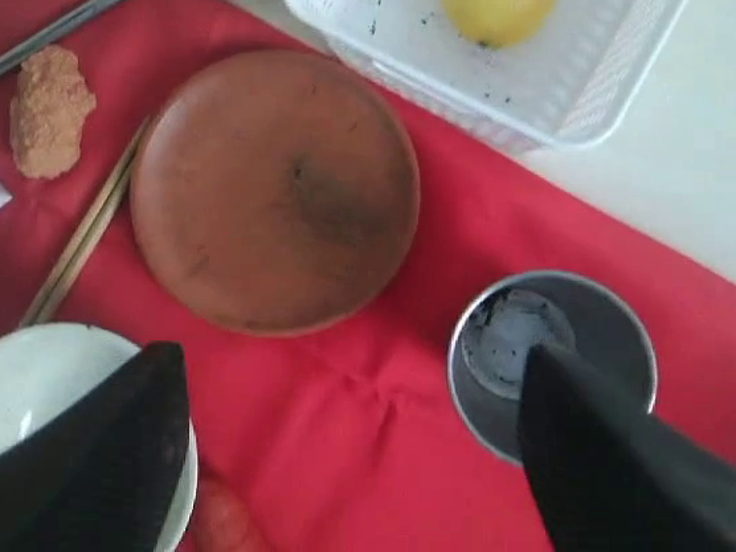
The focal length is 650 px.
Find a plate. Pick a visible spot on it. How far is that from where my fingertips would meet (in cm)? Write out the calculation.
Where the fingertips would meet: at (360, 390), depth ≈ 12.0 cm
Plate: at (276, 188), depth ≈ 34.1 cm
Ahead = object depth - fingertip depth = 34.1 - 12.0 = 22.1 cm
Right of the fingertips ≈ -4.1 cm
Down from the fingertips ≈ -4.4 cm
Total distance = √(ahead² + right² + down²) = √(22.1² + (-4.1)² + (-4.4)²) = 22.9 cm
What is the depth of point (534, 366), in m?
0.109
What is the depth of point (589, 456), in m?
0.090
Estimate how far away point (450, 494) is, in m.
0.324
